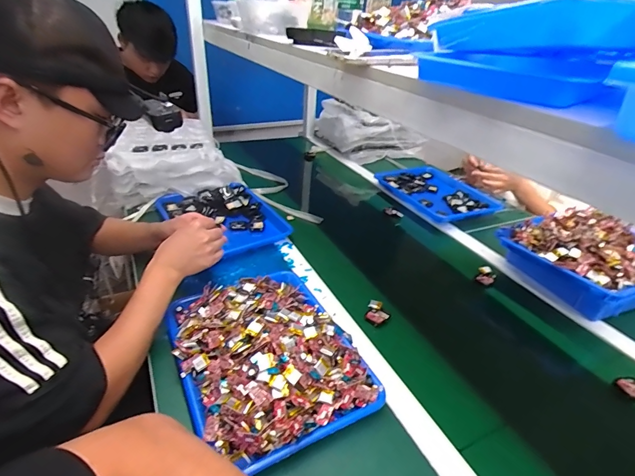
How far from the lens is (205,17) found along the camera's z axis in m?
1.202

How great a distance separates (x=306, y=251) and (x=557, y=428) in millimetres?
630

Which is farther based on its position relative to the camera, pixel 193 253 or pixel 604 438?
pixel 604 438

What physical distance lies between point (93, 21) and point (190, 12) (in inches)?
30.43

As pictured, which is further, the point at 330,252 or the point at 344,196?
the point at 344,196

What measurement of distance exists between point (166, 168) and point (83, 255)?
314 millimetres

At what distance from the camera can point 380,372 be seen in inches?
21.33

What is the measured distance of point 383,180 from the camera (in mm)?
1132

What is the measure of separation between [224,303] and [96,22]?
0.425 m

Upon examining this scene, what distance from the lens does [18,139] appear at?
1.586 ft

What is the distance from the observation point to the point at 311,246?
845 millimetres

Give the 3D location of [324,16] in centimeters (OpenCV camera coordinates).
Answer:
(1.4, -43.7, 72.5)

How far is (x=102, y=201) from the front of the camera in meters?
1.082

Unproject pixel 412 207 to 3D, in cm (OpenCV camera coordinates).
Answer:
(26.4, -8.4, 102.2)

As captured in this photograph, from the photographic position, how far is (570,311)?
0.698 metres

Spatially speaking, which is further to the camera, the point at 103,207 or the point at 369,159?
the point at 369,159

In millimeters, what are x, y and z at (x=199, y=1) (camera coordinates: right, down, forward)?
(-366, -735, 1143)

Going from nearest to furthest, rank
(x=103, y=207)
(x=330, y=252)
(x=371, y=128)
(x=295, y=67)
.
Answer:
(x=295, y=67)
(x=330, y=252)
(x=103, y=207)
(x=371, y=128)

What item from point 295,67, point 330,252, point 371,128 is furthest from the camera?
point 371,128

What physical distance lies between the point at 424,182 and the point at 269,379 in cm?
84.4

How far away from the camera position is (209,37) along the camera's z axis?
1.247 meters

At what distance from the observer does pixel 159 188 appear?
3.170 ft

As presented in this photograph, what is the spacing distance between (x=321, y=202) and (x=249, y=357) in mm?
1114
